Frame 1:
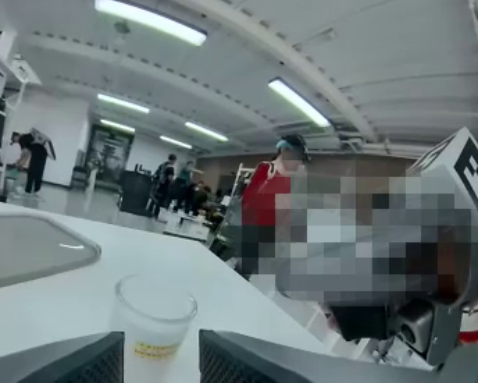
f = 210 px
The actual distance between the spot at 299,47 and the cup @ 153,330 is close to 307 centimetres.
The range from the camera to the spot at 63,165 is 418 centimetres.
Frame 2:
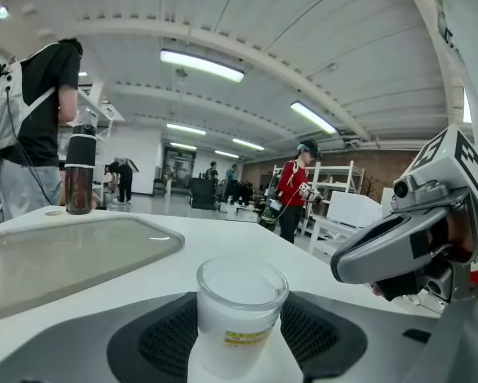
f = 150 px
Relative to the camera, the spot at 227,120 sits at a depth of 431 centimetres.
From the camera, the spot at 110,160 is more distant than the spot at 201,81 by 191 centimetres.
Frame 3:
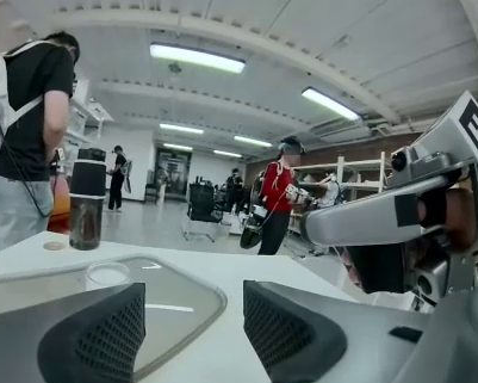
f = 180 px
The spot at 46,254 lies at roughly 24 centimetres from the camera.
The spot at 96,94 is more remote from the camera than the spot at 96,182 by 265 centimetres.
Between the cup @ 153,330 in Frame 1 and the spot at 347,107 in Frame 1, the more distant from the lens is the spot at 347,107 in Frame 1.
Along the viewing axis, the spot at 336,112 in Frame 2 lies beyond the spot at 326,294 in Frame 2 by 233 centimetres.
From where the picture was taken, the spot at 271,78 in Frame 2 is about 236 centimetres away.
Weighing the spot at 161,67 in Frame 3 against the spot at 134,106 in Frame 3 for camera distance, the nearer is the spot at 161,67 in Frame 3.
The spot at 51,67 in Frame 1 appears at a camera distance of 305 centimetres.
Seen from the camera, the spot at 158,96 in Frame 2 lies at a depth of 310 centimetres.
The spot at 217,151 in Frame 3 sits 490 centimetres from the camera.
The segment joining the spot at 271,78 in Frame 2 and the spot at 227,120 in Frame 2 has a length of 213 centimetres.
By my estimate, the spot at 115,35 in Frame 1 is 250 centimetres from the camera.
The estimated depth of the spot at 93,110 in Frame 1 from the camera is 436 centimetres.
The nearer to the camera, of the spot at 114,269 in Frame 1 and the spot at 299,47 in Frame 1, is the spot at 114,269 in Frame 1.
